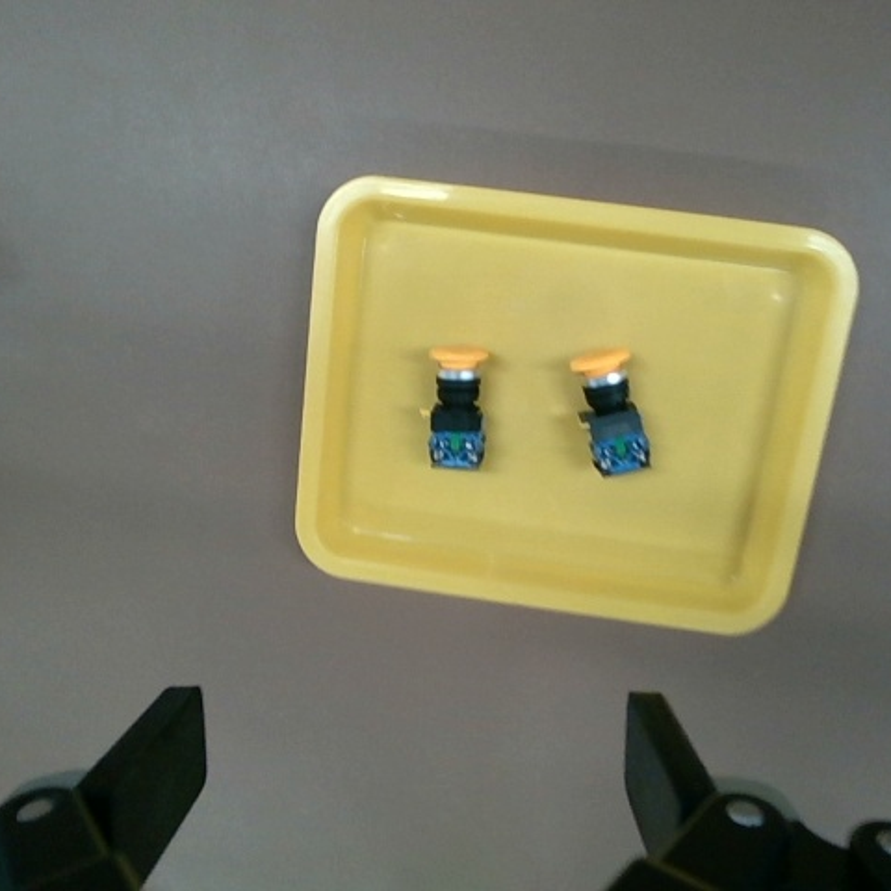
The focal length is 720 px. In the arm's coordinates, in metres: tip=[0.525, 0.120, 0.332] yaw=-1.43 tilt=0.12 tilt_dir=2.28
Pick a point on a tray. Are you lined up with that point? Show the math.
Tray: pixel (732, 310)
Where the gripper would land: (498, 447)
Error right in the image: about 0.152 m
Error up in the image: about 0.092 m
Image right, in the arm's axes = (cos(yaw), sin(yaw)) = (cos(-1.43), sin(-1.43)) = (0.140, -0.990)
Image up, in the arm's axes = (-sin(yaw), cos(yaw)) = (0.990, 0.140)
Move = error right * image right + error up * image up = 0.152 * (0.140, -0.990) + 0.092 * (0.990, 0.140) = (0.112, -0.138) m
New position = tip + move = (0.525, 0.120) + (0.112, -0.138) = (0.637, -0.018) m
Length of the move = sqrt(0.112^2 + (-0.138)^2) = 0.178 m
Lined up (within 0.02 m)? 0.178 >= 0.02, so no
